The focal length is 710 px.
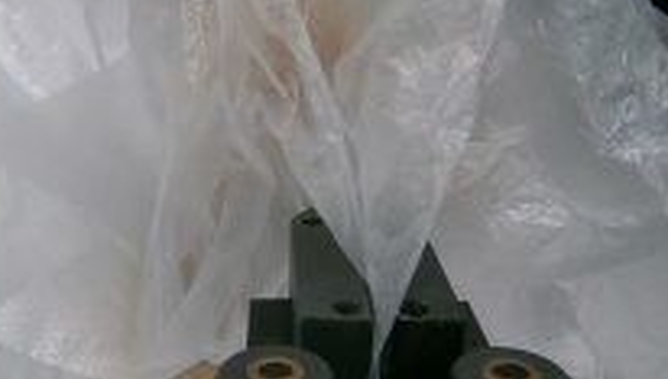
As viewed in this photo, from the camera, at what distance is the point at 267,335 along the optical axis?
0.092m

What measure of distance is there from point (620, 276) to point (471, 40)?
62 mm

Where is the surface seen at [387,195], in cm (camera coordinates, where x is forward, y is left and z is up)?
(10.6, -0.8, -0.1)

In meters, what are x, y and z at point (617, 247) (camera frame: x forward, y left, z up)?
(0.143, -0.056, -0.012)

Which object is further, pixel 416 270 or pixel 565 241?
pixel 565 241

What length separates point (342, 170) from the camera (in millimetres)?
108

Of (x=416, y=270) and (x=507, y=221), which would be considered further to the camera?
(x=507, y=221)

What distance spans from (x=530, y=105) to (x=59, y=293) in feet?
0.448

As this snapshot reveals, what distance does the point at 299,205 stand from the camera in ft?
0.400

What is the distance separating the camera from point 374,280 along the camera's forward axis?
0.312 feet

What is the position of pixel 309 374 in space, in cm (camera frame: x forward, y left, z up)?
(7.3, 0.3, -1.9)

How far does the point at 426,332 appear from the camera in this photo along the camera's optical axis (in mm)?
84

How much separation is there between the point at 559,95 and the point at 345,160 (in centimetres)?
5.8

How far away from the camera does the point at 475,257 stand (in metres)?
0.137

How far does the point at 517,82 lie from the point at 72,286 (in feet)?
0.431

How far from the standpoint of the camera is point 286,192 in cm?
12.3

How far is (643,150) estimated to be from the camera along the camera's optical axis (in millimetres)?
146

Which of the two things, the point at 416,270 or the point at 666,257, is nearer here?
the point at 416,270

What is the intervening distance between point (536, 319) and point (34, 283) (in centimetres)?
14.0

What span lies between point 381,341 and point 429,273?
1.3cm

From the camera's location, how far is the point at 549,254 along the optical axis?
0.140 meters
